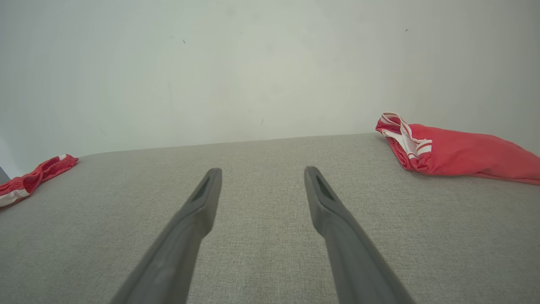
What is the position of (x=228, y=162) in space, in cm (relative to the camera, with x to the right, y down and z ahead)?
(-8.0, -0.9, 38.9)

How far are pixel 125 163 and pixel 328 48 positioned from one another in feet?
1.858

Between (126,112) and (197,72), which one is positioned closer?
(197,72)

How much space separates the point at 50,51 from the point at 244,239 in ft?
2.984

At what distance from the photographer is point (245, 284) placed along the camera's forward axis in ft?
0.621

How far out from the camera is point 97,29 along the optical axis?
1.887 ft

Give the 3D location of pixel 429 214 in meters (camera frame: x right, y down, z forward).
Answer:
(0.181, 0.054, 0.228)

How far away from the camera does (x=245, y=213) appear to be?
0.262 meters

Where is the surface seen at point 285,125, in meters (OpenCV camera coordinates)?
(0.048, -0.128, 0.635)

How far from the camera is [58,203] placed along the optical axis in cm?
33.9

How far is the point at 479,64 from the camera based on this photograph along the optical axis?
0.495m

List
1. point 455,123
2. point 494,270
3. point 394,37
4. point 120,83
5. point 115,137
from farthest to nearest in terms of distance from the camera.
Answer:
1. point 115,137
2. point 120,83
3. point 455,123
4. point 394,37
5. point 494,270

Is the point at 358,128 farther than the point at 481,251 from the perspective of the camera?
Yes

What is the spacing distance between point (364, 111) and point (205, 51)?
47.9 cm

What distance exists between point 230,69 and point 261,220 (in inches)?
19.13

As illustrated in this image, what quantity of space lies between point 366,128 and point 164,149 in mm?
562

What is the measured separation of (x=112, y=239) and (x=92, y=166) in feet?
1.072

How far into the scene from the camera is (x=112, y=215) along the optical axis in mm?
290

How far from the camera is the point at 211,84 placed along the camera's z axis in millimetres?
606

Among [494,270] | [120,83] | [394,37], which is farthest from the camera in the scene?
[120,83]

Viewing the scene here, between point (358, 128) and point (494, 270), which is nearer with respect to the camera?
point (494, 270)

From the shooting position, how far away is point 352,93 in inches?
22.44

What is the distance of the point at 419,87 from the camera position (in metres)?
0.539
